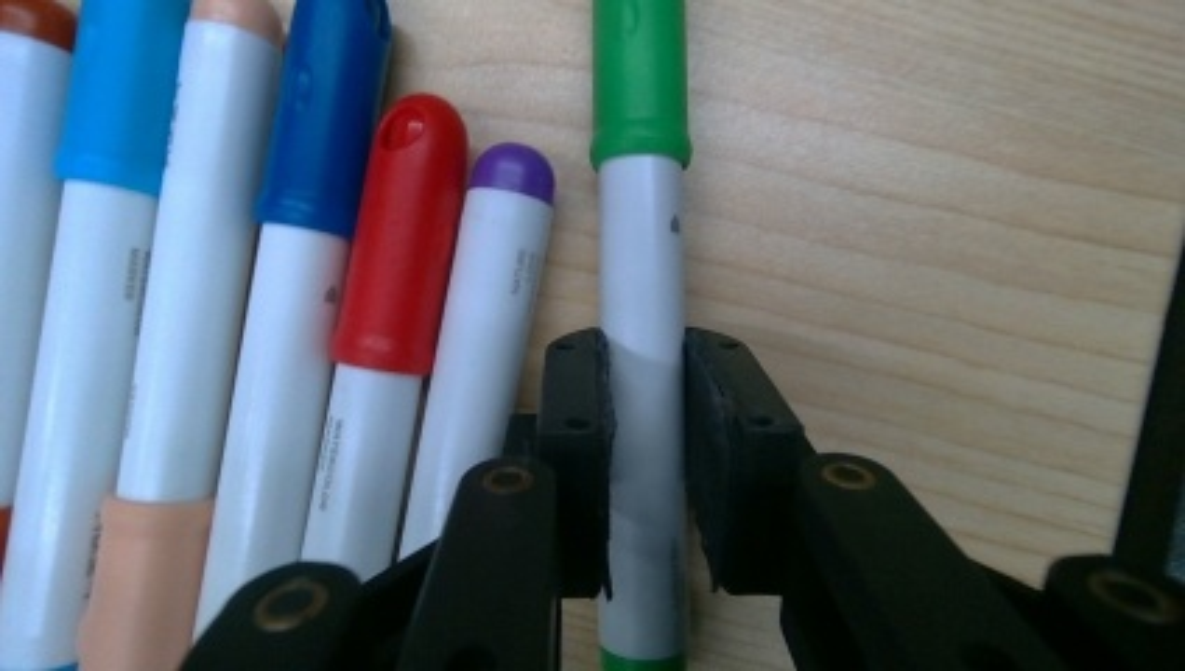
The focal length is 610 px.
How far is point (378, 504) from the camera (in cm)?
10.1
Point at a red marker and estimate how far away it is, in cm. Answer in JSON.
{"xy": [412, 191], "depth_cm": 10.0}
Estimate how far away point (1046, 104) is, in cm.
11.4
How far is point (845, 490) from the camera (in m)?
0.065
